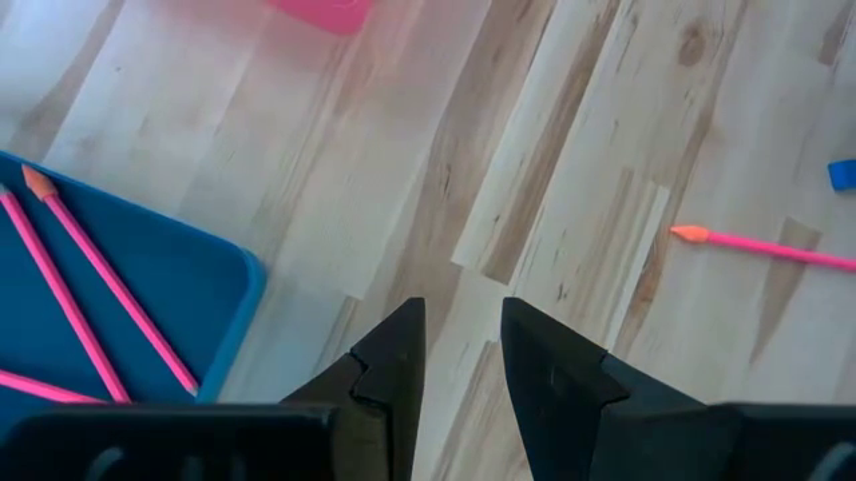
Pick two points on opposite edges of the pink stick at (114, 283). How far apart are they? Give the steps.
True size: about 15.3 cm
Endpoints: (49, 196), (196, 392)
Size in the image = sqrt((196 - 49)^2 + (392 - 196)^2) = 245 px
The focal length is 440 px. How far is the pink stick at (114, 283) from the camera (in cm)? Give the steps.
Distance = focal length * true size / size in the image = 440 * 15.3 / 245 = 27.5 cm
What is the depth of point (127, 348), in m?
0.273
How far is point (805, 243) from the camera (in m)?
0.328
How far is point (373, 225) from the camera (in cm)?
29.6
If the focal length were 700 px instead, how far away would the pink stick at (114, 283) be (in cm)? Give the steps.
Distance = focal length * true size / size in the image = 700 * 15.3 / 245 = 43.7 cm
